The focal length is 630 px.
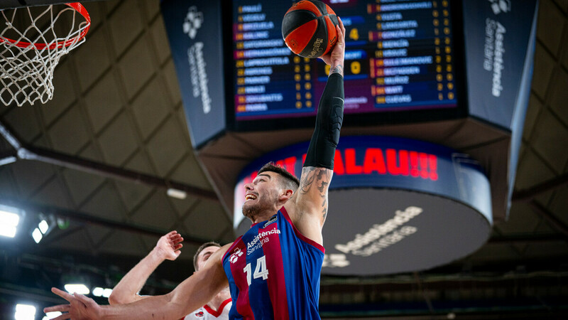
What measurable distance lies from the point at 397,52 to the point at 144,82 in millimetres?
6262

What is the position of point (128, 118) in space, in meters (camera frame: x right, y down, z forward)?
(-3.22, -0.86, 13.17)

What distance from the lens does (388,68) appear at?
8.19m

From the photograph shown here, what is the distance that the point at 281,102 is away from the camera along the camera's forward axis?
838cm

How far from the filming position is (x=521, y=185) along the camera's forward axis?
14070 millimetres

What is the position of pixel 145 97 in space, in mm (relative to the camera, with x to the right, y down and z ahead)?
(-2809, -1278, 12914)

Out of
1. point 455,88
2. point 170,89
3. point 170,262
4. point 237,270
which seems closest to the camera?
point 237,270

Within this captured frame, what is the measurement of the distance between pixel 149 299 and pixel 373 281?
1509 cm

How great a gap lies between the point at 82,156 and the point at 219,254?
10.3 metres

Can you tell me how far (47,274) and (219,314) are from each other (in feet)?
33.8

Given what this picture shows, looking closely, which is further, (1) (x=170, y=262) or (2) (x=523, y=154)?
(1) (x=170, y=262)

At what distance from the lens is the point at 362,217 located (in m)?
8.97

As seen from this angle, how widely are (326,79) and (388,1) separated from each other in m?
1.32

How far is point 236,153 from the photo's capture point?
30.1 ft

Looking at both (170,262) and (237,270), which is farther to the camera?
(170,262)

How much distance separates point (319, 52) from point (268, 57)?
14.2 feet

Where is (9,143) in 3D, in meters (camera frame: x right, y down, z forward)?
(-5.58, -0.34, 12.90)

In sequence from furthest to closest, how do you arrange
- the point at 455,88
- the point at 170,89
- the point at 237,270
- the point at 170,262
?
the point at 170,262 > the point at 170,89 > the point at 455,88 > the point at 237,270

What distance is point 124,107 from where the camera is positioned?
513 inches

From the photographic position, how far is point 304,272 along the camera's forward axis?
3.40 m

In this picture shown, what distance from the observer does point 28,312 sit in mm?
13820

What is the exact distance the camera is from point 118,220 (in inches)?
598

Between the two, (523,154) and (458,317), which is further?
(458,317)
